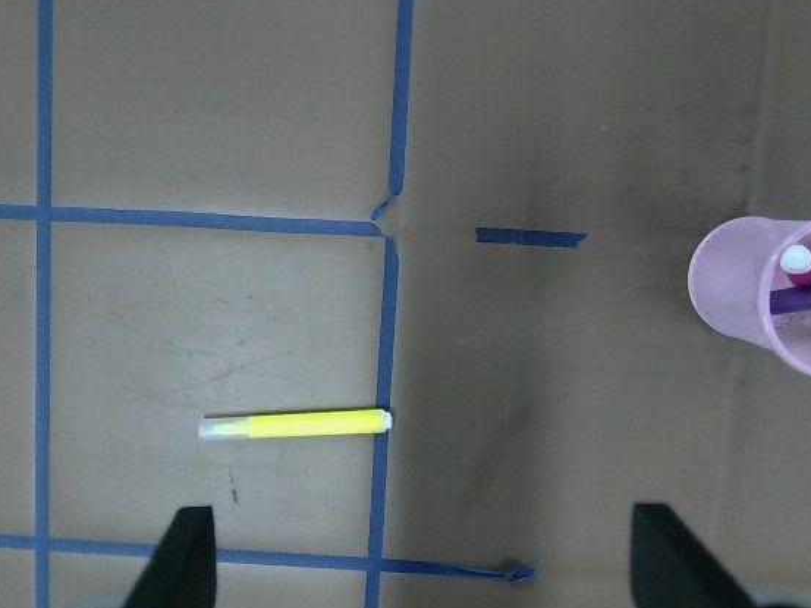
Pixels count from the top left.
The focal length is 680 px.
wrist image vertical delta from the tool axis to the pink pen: 4.1 cm up.
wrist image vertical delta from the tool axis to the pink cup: 3.1 cm up.
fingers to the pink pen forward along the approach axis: 18.9 cm.
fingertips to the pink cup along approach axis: 23.7 cm.
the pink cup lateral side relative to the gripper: Right.
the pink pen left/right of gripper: Right.
